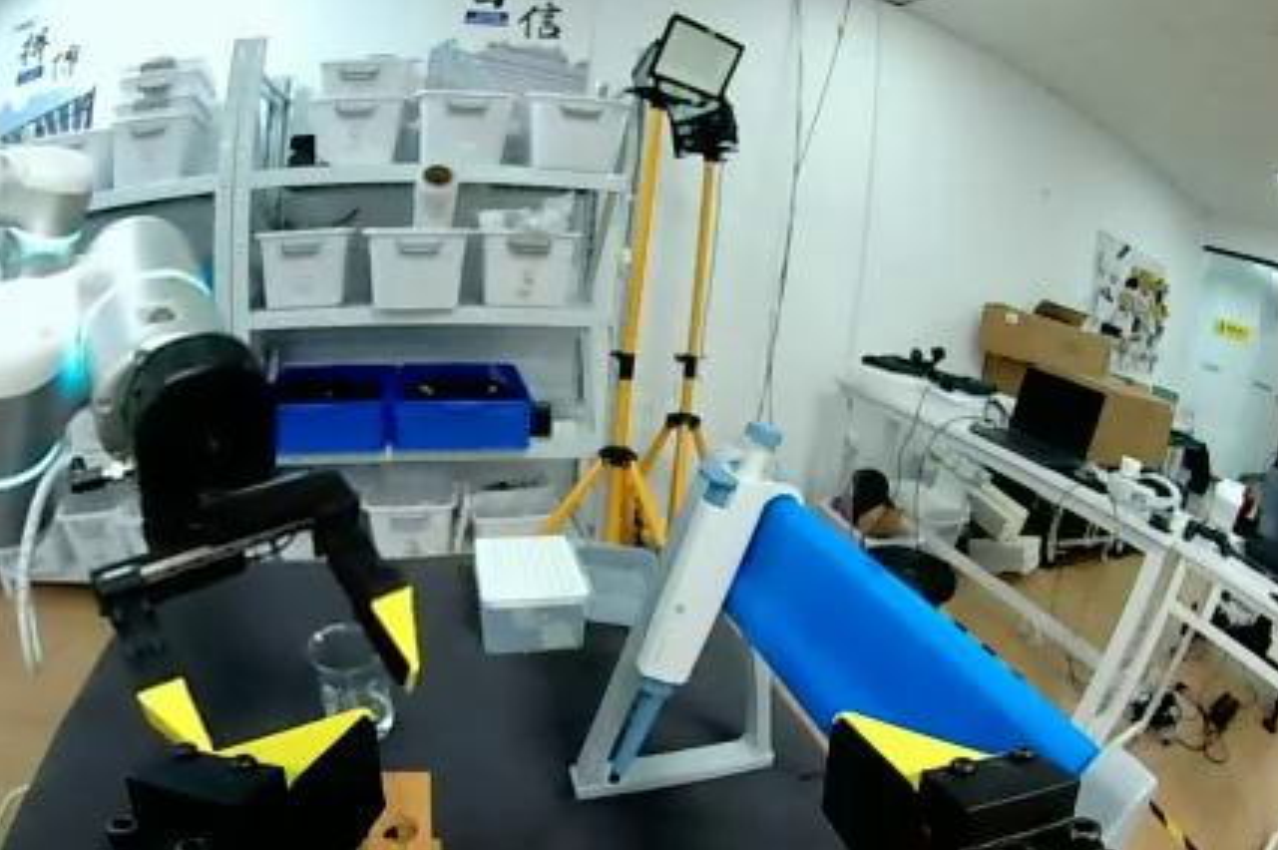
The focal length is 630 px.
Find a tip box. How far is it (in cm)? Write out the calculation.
Pixel: (531, 591)
Edges: (477, 594), (591, 594)
Size in the image = 591 - 477 = 114 px
Actual size: about 10.9 cm
Depth = focal length * actual size / size in the image = 630 * 10.9 / 114 = 60.2 cm
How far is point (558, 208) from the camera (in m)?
1.569
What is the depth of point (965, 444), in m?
1.785
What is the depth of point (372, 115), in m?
1.511
